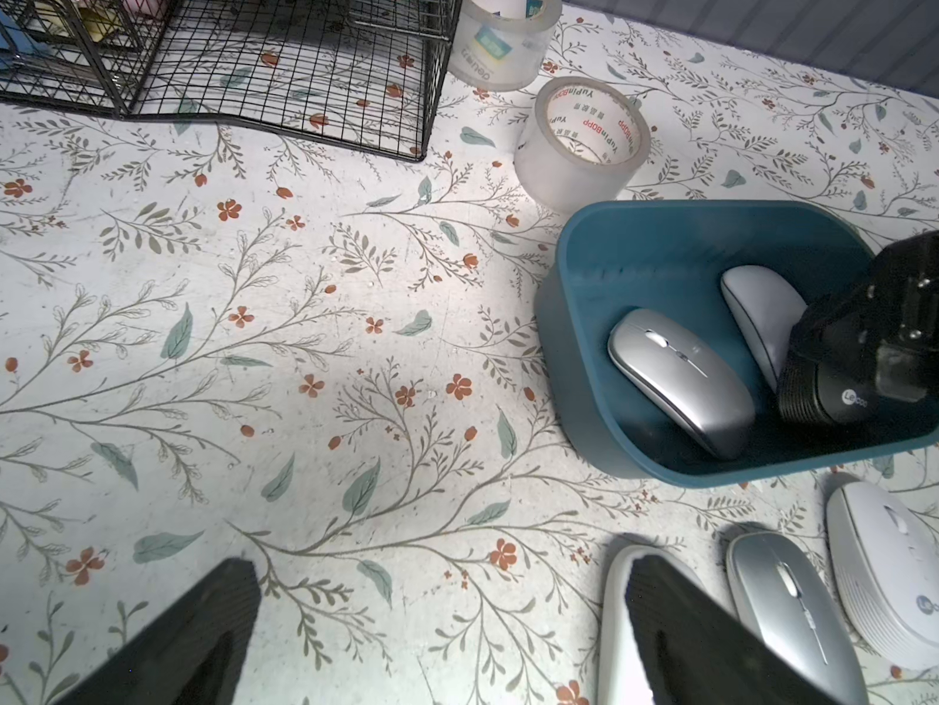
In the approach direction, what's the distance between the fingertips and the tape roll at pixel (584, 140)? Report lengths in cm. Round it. 33 centimetres
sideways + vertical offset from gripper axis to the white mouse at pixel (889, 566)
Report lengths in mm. Right 274 millimetres, down 128 millimetres
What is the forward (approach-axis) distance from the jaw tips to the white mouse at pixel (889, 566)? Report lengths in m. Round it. 0.09 metres
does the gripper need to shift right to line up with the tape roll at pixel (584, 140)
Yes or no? Yes
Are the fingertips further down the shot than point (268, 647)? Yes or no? No
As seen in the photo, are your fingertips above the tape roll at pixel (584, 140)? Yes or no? No
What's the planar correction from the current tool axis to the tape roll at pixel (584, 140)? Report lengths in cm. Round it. Right 13 centimetres, up 9 centimetres
